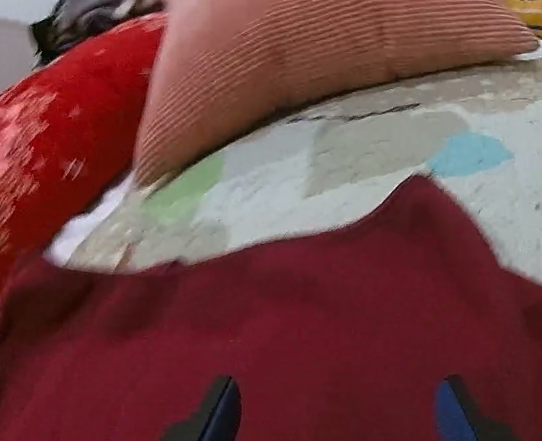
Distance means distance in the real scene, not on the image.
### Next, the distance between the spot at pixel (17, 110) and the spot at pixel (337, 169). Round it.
Looks like 51 cm.

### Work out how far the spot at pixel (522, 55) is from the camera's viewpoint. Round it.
I'd say 34 cm.

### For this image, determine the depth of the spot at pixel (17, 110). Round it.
About 52 cm from the camera.

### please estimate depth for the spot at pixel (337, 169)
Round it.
31 cm or so.

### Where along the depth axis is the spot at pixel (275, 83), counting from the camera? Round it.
Approximately 37 cm.

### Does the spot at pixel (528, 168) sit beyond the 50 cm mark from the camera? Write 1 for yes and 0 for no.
0

